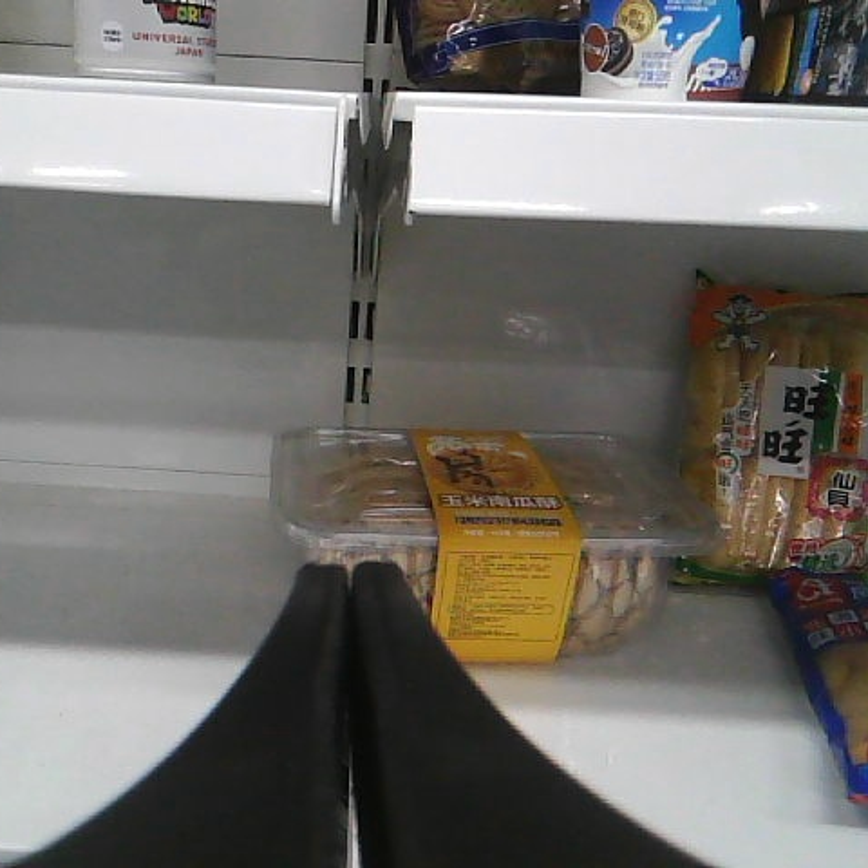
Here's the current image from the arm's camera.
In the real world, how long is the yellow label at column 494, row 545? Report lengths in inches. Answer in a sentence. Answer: The longest measurement of the yellow label at column 494, row 545 is around 5.7 in.
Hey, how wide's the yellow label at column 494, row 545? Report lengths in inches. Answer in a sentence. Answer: Edge to edge, the yellow label at column 494, row 545 spans 2.8 in.
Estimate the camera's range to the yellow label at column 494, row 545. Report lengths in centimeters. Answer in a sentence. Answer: Looking through the camera, the yellow label at column 494, row 545 is about 44.6 cm away.
